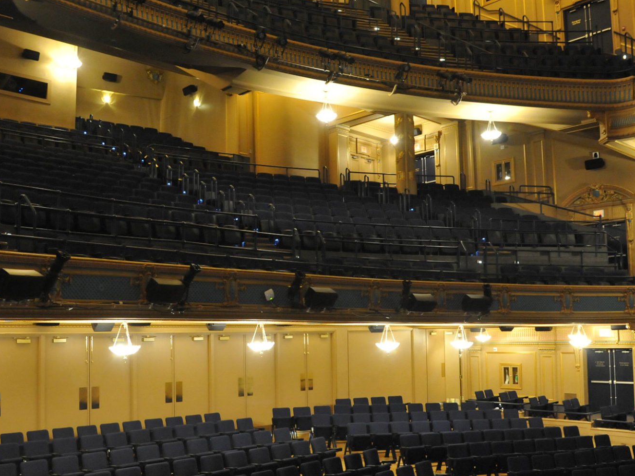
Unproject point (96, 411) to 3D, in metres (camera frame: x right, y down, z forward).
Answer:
(-4.02, 3.16, 11.91)

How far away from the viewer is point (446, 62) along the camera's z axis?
19666 millimetres

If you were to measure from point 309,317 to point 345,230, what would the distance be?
3821mm

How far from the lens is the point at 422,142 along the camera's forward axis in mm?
24576

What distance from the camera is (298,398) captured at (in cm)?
1548

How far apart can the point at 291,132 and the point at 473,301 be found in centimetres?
967

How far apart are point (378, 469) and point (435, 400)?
9642 millimetres

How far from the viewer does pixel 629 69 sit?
19.5 metres

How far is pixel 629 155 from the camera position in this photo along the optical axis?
20219 millimetres

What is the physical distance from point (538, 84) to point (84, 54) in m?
12.5

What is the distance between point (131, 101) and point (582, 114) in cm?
1281

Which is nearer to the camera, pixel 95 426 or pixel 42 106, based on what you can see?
pixel 95 426

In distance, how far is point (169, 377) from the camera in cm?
1307

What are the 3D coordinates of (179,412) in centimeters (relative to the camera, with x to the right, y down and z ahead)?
(-275, 349, 1323)

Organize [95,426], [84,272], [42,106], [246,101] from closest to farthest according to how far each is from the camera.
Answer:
[84,272] → [95,426] → [42,106] → [246,101]

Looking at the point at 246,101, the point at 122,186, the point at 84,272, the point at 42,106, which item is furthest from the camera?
the point at 246,101

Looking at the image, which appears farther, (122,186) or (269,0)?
(269,0)

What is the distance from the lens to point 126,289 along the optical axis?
8646mm

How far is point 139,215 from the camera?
1104cm

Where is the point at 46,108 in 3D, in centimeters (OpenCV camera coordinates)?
(-673, -322, 1654)

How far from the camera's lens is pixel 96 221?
31.7 ft

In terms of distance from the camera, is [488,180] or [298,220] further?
[488,180]

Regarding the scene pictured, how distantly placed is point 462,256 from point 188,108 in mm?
9523
